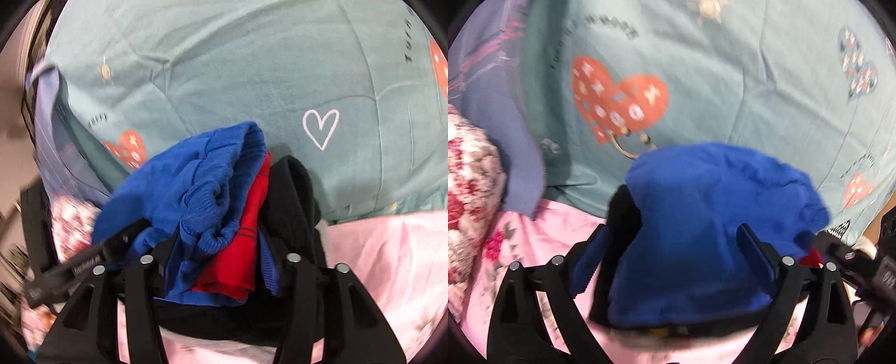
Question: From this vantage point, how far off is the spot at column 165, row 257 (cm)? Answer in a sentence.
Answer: Measured from the camera, the spot at column 165, row 257 is 7.7 centimeters away.

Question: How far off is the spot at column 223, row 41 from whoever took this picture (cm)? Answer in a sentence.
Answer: By my estimate, the spot at column 223, row 41 is 13.7 centimeters from the camera.

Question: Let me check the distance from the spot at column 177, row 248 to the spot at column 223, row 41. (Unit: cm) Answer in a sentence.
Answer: The vector from the spot at column 177, row 248 to the spot at column 223, row 41 has a length of 19.3 centimeters.

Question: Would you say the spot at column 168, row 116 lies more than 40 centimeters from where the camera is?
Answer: nope

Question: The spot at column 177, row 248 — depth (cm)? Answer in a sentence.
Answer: Along the camera's viewing axis, the spot at column 177, row 248 is 8.9 centimeters out.

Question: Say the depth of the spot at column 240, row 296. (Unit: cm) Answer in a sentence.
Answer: Along the camera's viewing axis, the spot at column 240, row 296 is 8.4 centimeters out.

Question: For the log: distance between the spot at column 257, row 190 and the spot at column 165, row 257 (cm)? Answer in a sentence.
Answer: Measured in 3D, the distance from the spot at column 257, row 190 to the spot at column 165, row 257 is 7.5 centimeters.

